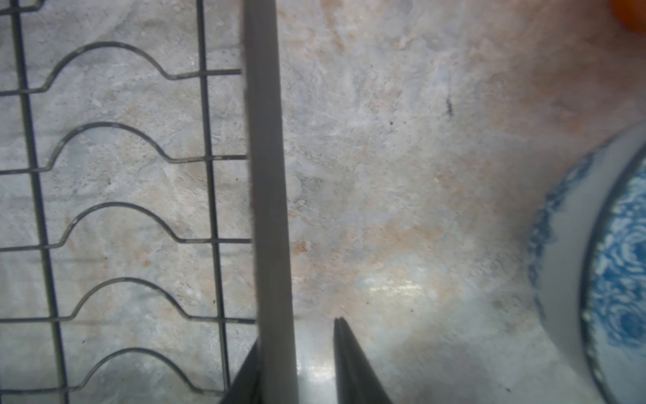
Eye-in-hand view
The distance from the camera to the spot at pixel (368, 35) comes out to 12.0 centimetres.
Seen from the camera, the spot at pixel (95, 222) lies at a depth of 13.4 centimetres.
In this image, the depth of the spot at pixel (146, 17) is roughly 12.6 centimetres.
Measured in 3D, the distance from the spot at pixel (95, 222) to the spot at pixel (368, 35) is 18.4 centimetres.
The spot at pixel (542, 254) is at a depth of 8.1 centimetres.
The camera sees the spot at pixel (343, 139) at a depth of 12.4 centimetres.
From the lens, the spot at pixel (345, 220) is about 12.6 centimetres away.
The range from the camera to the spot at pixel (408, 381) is 12.8 centimetres.
